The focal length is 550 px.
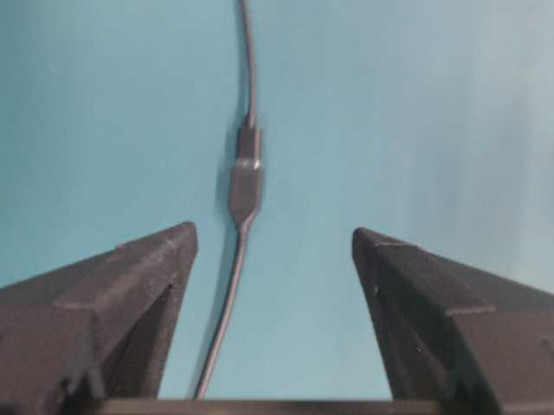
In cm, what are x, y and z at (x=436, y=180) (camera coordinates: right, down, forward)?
(10.2, -1.4, 33.1)

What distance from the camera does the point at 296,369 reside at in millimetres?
325

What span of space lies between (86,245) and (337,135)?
0.509ft

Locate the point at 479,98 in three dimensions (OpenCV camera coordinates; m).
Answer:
(0.128, -0.064, 0.332)

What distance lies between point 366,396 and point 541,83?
0.218 meters

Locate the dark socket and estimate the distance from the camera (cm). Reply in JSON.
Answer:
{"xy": [244, 193], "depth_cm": 31.5}

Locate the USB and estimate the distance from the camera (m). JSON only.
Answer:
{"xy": [248, 143], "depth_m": 0.313}

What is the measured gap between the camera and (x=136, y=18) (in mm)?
303

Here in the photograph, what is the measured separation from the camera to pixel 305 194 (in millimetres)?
319

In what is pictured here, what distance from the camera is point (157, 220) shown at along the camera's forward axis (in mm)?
311

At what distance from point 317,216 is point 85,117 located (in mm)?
142

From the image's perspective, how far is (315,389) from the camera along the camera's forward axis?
1.072ft

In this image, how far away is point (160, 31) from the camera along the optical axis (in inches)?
12.01

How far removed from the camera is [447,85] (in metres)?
0.329

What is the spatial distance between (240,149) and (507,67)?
170mm

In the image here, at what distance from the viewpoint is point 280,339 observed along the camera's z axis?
323 mm
